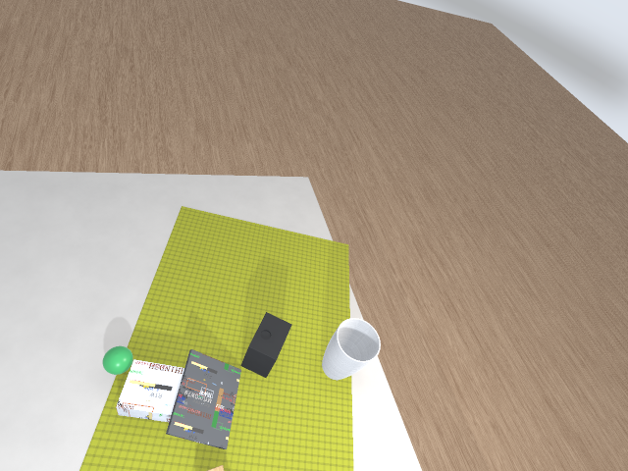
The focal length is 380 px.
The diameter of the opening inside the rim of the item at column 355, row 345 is 69 millimeters.
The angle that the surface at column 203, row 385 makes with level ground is 29 deg.
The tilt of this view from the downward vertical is 43 deg.
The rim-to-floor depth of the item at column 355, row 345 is 108 millimeters.
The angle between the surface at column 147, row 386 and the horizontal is 0 deg.
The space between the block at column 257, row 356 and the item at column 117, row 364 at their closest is 161 millimeters.
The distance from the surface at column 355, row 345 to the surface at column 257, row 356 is 176 millimeters.
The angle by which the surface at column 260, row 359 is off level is 90 deg.
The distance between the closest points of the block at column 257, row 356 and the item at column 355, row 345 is 67 millimeters.
